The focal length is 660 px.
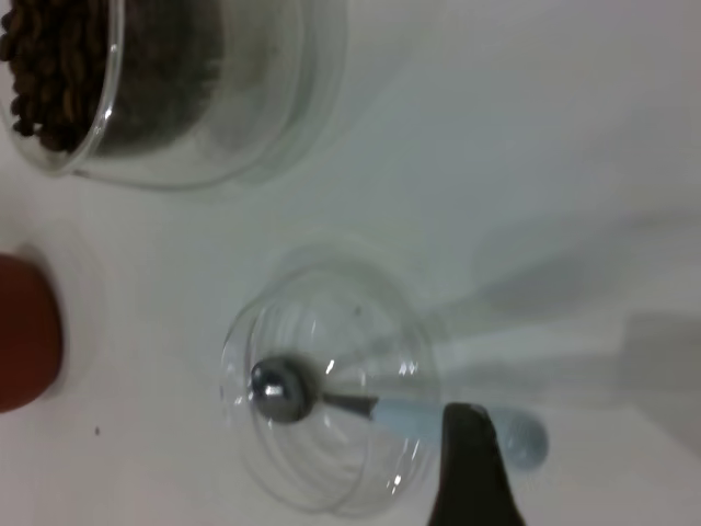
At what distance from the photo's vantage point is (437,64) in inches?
8.13

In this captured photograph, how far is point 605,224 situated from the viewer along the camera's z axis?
177 mm

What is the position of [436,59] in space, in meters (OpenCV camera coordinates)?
(0.028, -0.065, 0.207)

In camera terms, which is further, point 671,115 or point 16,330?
point 16,330

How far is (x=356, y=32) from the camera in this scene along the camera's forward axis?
226 mm

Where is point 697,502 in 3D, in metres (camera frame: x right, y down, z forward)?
(0.088, 0.058, 0.167)

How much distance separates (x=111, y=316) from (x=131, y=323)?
0.02 metres

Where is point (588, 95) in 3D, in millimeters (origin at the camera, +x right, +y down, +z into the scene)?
(64, -45, 176)

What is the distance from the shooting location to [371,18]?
0.22 m

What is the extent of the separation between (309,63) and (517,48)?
3.17 inches

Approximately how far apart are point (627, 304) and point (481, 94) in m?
0.07

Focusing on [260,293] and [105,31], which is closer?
[105,31]

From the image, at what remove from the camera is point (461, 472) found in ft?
0.32

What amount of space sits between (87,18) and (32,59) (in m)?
0.03

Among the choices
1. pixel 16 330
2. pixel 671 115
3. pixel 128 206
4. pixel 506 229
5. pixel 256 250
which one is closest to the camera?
pixel 671 115

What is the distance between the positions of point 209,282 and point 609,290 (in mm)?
174

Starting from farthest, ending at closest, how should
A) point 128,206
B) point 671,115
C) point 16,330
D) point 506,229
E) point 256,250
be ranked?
point 16,330, point 128,206, point 256,250, point 506,229, point 671,115

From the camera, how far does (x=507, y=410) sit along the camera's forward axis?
7.94 inches

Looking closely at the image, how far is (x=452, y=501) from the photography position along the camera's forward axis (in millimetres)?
91

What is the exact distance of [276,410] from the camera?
259 mm

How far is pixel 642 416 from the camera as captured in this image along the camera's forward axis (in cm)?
17.5

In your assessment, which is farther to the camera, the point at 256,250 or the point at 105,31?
the point at 256,250

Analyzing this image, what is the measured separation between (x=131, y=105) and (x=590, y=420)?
0.15 m
